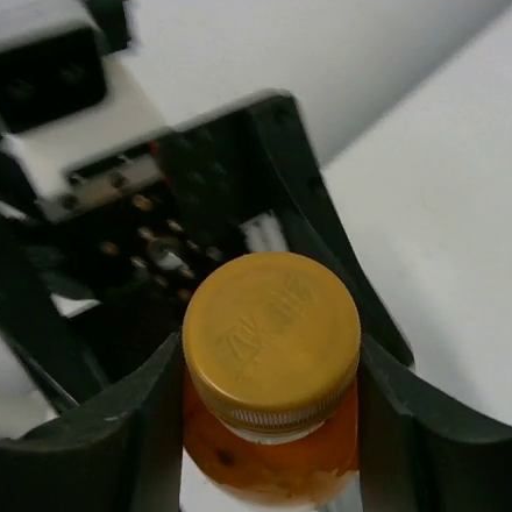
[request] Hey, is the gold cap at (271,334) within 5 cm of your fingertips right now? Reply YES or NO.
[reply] YES
